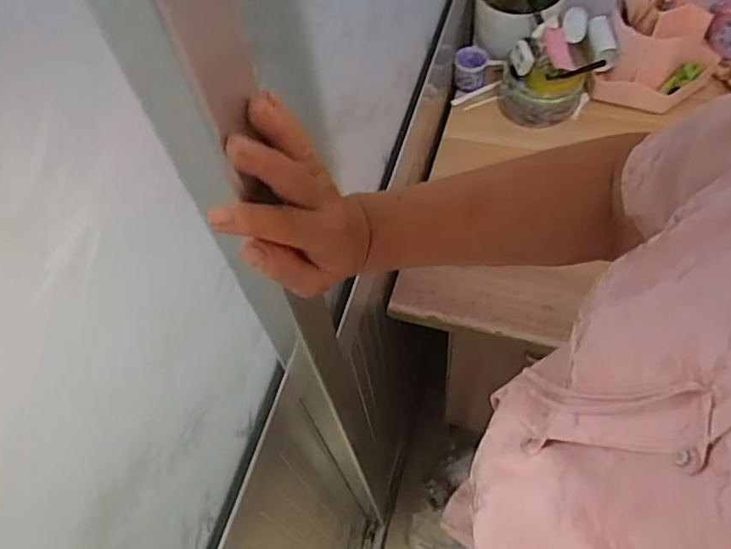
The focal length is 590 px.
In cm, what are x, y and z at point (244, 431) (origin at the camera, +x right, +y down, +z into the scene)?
(-10.3, 13.3, 49.3)

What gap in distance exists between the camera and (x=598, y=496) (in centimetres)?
28.1

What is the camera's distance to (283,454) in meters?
1.27

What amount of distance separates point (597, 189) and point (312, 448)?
3.321 ft

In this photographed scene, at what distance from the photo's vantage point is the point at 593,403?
0.30 meters

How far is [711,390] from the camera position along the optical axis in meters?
0.25

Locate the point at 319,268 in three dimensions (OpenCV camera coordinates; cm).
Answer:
(-2.8, -0.4, 35.5)

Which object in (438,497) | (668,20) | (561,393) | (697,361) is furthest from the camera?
(438,497)

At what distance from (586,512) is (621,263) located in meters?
0.14

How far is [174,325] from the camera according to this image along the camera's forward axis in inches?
14.67

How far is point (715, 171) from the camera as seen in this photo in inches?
12.70

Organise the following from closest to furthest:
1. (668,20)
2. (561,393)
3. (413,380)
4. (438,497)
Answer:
1. (561,393)
2. (668,20)
3. (438,497)
4. (413,380)

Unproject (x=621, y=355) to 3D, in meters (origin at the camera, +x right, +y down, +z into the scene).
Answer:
(0.130, 0.041, 0.305)

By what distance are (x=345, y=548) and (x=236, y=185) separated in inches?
45.52

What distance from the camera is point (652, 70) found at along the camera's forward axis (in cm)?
86.7

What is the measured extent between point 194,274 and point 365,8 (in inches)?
10.33

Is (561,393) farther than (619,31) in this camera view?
No

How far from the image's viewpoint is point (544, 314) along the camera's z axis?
75.6cm

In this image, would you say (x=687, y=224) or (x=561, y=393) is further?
(x=561, y=393)

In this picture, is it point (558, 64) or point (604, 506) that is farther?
point (558, 64)

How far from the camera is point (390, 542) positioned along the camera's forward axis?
4.224 ft

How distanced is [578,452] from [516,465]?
0.04 meters

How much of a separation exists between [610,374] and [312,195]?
185 millimetres
